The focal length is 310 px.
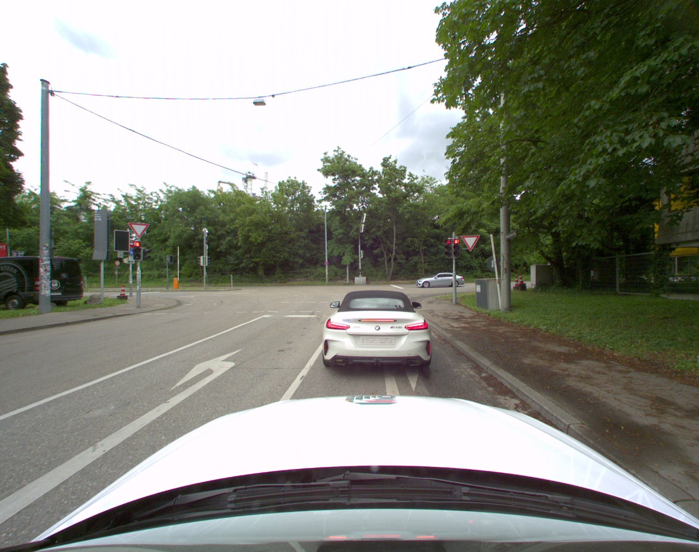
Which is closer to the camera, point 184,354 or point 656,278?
point 184,354

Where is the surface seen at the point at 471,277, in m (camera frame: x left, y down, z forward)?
(-16.26, 0.15, 39.98)

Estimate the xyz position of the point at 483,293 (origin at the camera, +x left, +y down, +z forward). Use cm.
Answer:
(-544, 70, 1217)

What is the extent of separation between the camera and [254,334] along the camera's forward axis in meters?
8.42

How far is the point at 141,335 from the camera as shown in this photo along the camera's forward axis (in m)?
8.76

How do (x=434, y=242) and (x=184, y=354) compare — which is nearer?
(x=184, y=354)

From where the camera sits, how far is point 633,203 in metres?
17.3

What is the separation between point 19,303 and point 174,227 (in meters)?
29.3

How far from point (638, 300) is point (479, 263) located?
3105cm

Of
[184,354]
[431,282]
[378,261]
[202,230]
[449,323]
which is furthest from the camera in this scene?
[378,261]

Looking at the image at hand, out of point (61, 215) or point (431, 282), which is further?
point (61, 215)

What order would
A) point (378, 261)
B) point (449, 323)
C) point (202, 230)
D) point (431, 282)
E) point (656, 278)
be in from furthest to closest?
point (378, 261) > point (202, 230) > point (431, 282) > point (656, 278) > point (449, 323)

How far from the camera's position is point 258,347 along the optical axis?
22.4ft

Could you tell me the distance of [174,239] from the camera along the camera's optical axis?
39.5 metres

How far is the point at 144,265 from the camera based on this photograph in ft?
145

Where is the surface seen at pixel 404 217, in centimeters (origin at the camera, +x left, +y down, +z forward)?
(-757, -781, 4162)

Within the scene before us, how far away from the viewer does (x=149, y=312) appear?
14.6 meters

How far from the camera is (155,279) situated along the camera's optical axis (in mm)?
42412

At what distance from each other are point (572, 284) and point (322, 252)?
31.0 meters

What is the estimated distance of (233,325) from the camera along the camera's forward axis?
992 cm

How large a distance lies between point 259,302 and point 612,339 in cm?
1637

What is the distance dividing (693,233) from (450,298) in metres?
10.0

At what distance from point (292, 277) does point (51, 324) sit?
31778mm
